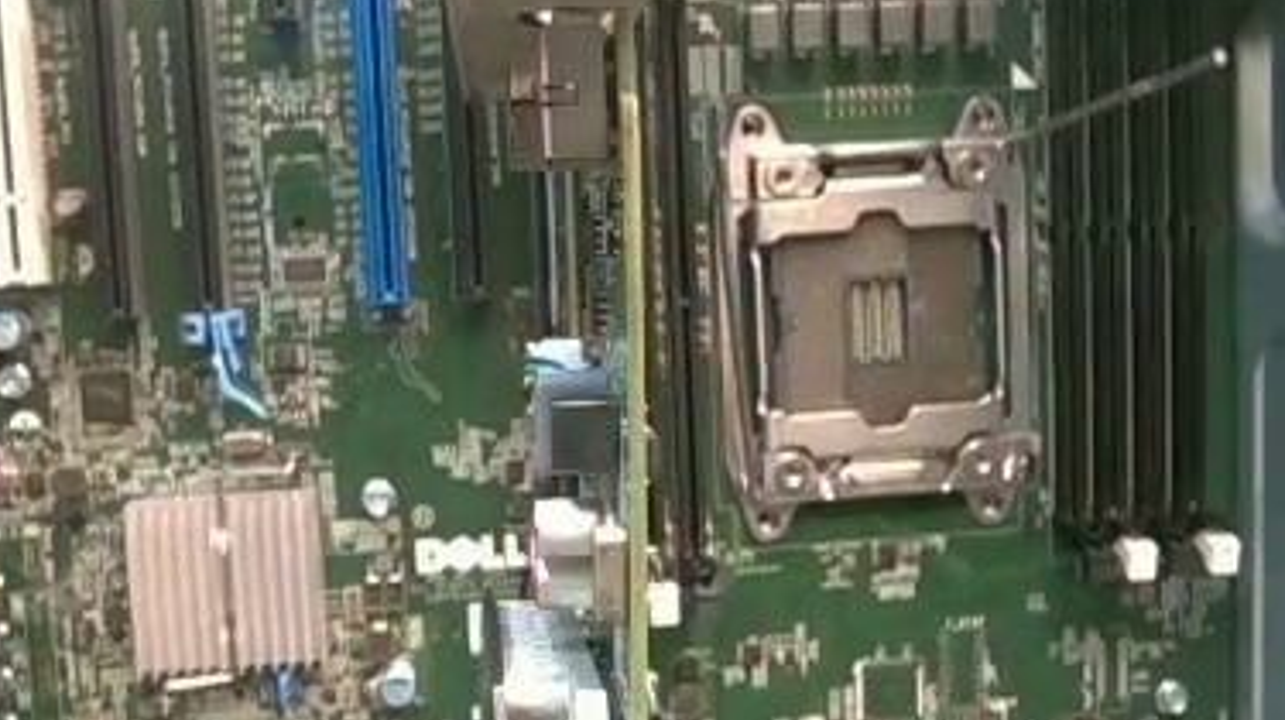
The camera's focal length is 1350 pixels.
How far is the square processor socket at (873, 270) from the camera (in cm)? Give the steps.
Real size ≈ 8.3 cm
Opposite edges: (868, 147), (884, 496)
Size in pixels = sqrt((884 - 868)^2 + (496 - 147)^2) = 349 px
Distance = focal length * real size / size in pixels = 1350 * 8.3 / 349 = 32.1 cm
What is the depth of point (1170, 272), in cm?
32.6
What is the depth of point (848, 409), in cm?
32.2
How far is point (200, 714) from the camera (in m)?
0.320
